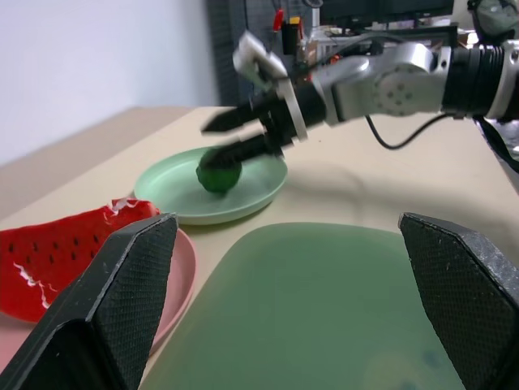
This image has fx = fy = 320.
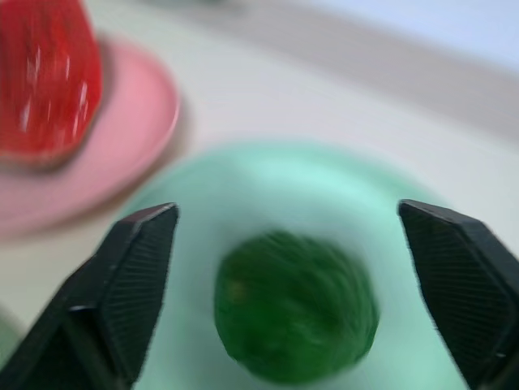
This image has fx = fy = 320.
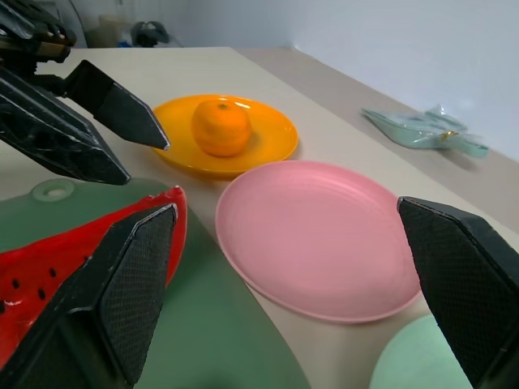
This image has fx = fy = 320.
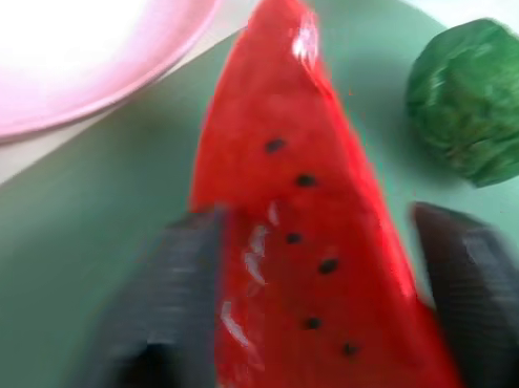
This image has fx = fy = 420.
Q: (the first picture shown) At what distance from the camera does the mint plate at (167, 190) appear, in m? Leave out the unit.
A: 0.422
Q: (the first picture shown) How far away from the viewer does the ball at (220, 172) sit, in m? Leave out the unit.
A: 0.379
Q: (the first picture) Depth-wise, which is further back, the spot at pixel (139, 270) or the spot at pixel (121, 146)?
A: spot at pixel (121, 146)
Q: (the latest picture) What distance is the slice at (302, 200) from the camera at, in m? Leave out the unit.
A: 0.094
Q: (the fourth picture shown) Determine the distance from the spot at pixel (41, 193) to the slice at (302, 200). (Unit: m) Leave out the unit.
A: 0.099
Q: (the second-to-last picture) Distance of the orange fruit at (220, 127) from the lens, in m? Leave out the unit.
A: 0.370
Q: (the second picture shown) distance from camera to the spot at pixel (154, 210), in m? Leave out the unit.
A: 0.088
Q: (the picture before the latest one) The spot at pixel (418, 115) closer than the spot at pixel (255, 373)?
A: No
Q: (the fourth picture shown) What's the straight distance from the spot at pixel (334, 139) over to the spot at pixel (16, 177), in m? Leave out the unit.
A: 0.116
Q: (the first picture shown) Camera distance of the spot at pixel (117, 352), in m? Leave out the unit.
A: 0.062
